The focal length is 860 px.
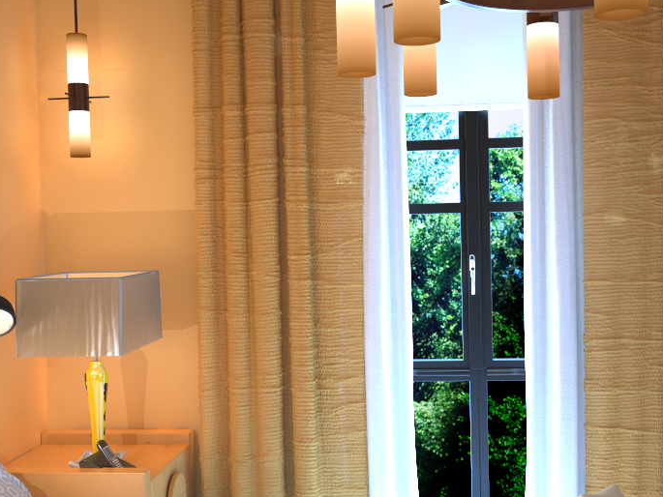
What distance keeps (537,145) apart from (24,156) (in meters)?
2.26

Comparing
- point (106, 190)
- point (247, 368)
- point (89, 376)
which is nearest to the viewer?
point (89, 376)

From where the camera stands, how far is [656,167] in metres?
3.56

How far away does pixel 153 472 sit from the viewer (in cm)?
344

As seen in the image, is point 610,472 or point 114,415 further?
point 114,415

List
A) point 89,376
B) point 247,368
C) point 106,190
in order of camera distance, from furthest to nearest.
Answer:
point 106,190 > point 247,368 > point 89,376

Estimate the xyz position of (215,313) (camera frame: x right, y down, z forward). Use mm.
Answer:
(-506, 285, 3758)

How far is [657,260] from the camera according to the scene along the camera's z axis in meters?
3.57

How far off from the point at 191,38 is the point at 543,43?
2.04 metres

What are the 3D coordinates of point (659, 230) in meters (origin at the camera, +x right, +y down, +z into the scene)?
(1.37, -0.08, 3.56)

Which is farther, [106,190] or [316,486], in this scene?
[106,190]

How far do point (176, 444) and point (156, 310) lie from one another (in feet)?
2.14

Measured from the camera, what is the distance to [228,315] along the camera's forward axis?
3705 mm

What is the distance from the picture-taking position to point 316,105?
369 cm

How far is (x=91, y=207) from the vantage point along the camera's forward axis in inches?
157

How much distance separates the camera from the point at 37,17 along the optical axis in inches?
157

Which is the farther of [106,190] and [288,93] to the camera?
[106,190]

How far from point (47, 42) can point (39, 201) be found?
2.41 ft

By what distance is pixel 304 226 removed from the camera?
3.66m

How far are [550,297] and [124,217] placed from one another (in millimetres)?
1945

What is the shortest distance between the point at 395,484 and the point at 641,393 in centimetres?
113

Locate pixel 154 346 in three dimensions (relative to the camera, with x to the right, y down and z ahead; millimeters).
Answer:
(-815, 452, 3970)

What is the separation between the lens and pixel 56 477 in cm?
330
